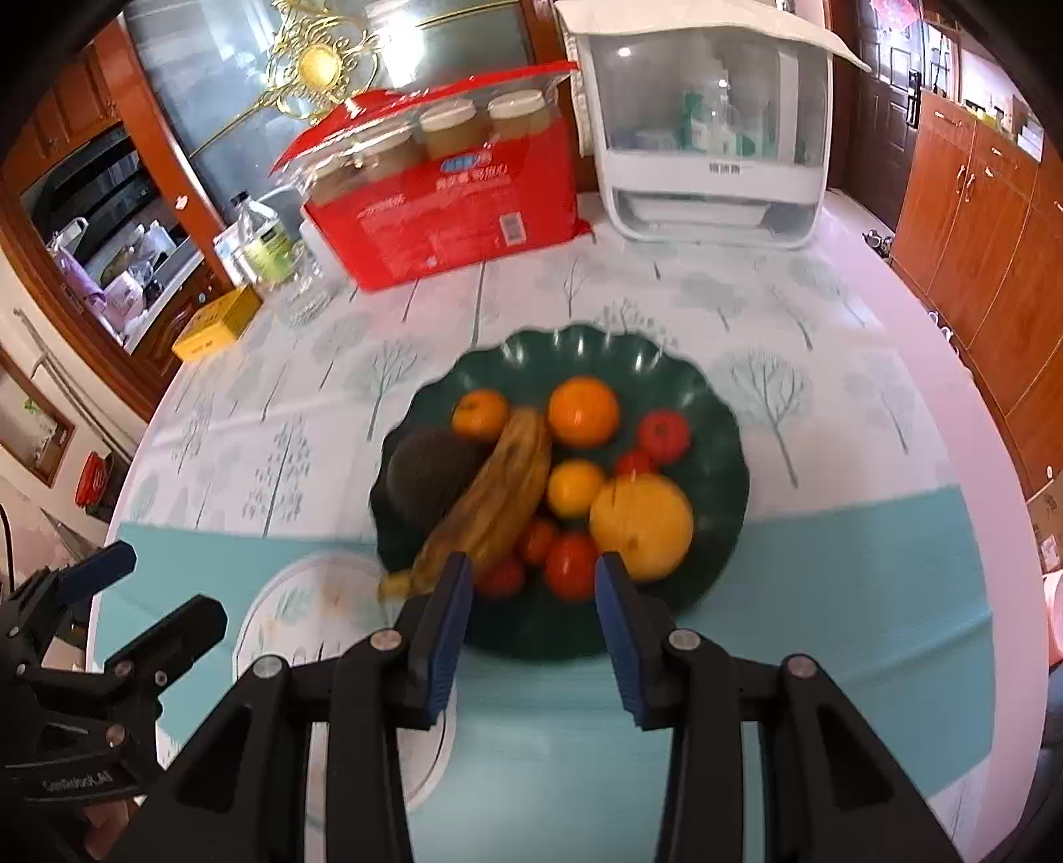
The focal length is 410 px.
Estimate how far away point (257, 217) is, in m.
0.434
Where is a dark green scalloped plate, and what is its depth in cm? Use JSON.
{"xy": [721, 423], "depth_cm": 23.7}
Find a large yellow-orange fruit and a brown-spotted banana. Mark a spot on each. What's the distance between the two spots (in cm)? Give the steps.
Large yellow-orange fruit: at (642, 524), depth ≈ 18.7 cm
Brown-spotted banana: at (494, 505), depth ≈ 19.5 cm
Gap across the image ≈ 7.1 cm
Depth gap = 19.5 - 18.7 = 0.8 cm
Distance = √(gap across the image² + depth gap²) = √(7.1² + 0.8²) = 7.1 cm
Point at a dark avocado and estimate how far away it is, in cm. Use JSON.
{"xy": [428, 478], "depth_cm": 22.3}
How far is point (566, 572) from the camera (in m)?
0.204
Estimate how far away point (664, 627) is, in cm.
8.3
